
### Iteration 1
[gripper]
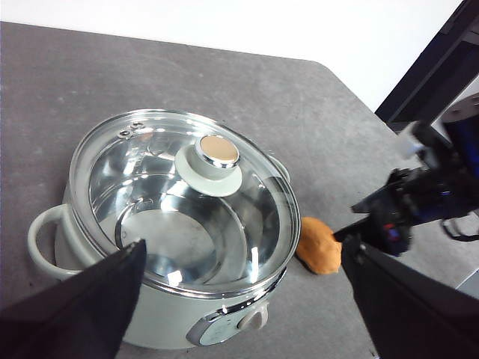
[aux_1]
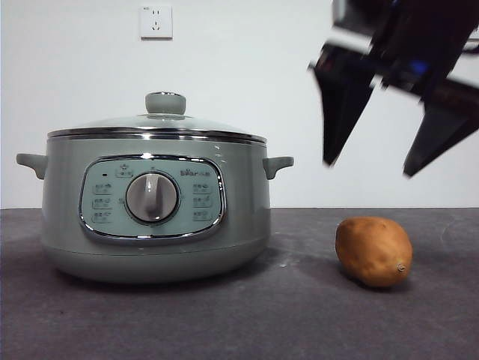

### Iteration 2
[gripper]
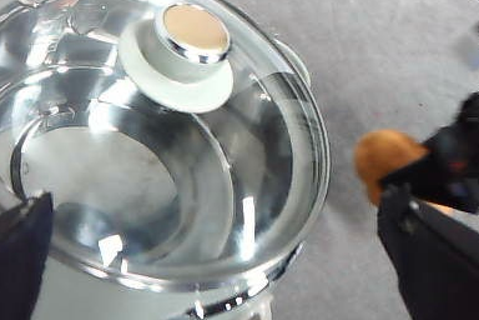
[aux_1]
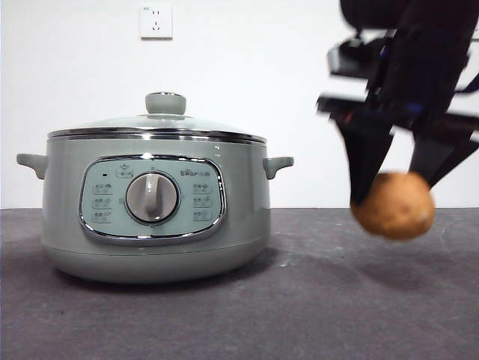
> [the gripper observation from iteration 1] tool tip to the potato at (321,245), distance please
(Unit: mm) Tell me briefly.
379 millimeters in a straight line.
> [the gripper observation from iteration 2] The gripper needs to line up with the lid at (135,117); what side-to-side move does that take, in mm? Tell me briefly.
64 millimeters to the left or so.
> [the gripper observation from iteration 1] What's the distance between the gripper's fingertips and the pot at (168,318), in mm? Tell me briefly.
200 millimeters, roughly.
